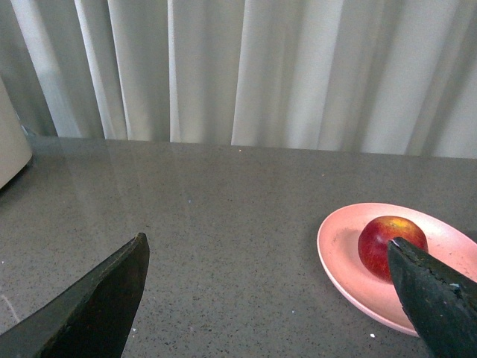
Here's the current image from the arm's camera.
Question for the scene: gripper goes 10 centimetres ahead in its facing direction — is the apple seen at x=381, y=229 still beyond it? yes
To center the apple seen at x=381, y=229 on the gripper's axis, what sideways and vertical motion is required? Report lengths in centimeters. The sideways and vertical offset from the gripper's axis to the apple seen at x=381, y=229 is 16.9 centimetres right and 16.2 centimetres down.
